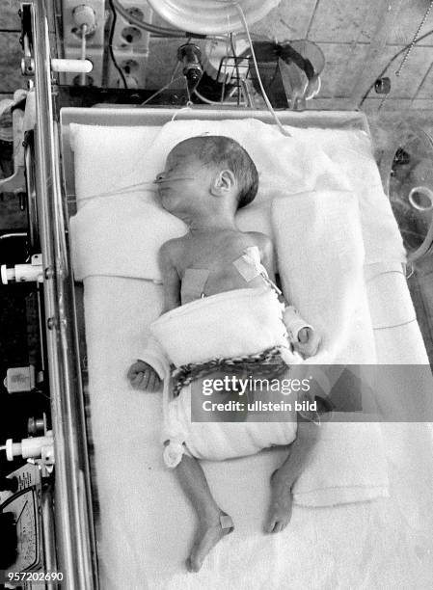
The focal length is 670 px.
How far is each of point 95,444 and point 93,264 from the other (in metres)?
0.46

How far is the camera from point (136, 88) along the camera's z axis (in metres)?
2.28

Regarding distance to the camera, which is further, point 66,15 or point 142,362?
point 66,15

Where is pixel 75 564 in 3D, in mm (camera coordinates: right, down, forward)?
(-245, 469, 1170)

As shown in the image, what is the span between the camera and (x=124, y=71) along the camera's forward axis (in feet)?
7.46

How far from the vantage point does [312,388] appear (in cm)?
154

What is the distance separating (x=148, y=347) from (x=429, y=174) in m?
1.02

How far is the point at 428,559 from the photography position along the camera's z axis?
1.45 m

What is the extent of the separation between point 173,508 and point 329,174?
3.30 feet

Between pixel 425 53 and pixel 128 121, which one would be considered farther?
pixel 425 53

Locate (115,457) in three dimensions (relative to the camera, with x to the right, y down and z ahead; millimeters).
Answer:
(-223, 359, 1484)

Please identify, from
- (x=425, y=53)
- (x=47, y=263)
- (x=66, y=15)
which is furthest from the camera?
(x=425, y=53)

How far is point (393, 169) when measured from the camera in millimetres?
2107

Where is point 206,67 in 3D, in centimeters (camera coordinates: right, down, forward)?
(-3, -74, 220)

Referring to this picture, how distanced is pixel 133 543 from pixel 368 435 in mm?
573

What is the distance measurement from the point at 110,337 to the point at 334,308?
55 centimetres

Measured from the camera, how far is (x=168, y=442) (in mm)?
1461

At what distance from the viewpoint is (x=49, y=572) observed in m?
1.22

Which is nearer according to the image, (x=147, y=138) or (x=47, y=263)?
(x=47, y=263)

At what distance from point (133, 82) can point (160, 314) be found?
100 cm

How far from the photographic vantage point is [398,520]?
1.49 m

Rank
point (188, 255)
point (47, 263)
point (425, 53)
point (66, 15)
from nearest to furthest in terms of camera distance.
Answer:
point (47, 263)
point (188, 255)
point (66, 15)
point (425, 53)

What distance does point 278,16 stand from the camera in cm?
235
